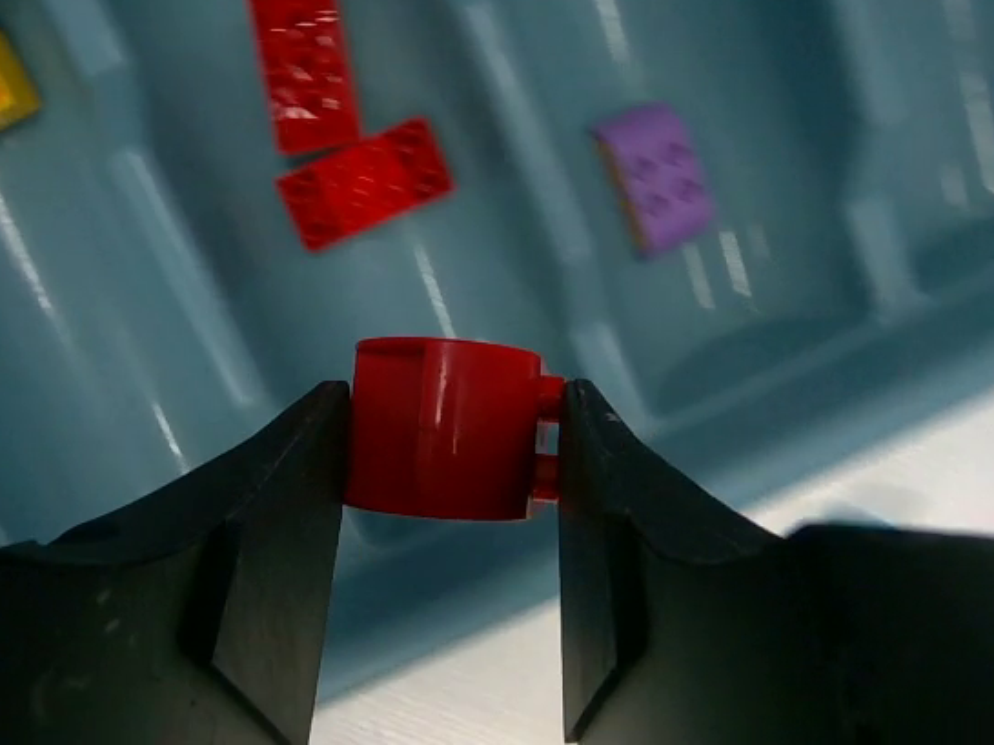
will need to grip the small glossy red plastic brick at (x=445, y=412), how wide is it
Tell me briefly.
34 mm
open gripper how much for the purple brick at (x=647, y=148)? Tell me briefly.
Roughly 34 mm.
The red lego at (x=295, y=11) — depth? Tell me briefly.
264 mm.
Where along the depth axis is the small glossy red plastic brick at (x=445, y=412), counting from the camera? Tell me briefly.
Depth: 128 mm.
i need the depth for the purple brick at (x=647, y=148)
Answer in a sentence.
It's roughly 289 mm from the lens.
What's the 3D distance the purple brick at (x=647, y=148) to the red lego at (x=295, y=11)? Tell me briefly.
Looks like 147 mm.
